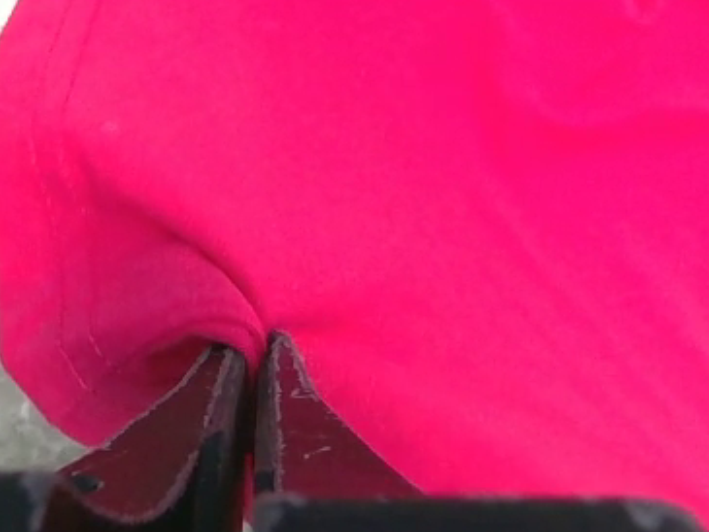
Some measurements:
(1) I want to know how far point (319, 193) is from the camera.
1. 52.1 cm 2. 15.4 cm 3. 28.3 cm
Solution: 3. 28.3 cm
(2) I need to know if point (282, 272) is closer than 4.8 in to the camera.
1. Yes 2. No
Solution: 2. No
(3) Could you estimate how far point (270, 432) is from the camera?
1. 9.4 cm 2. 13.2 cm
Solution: 1. 9.4 cm
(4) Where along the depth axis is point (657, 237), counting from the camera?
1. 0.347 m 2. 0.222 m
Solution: 1. 0.347 m
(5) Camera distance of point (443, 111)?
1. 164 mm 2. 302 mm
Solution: 2. 302 mm
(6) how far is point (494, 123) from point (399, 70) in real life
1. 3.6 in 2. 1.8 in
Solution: 2. 1.8 in
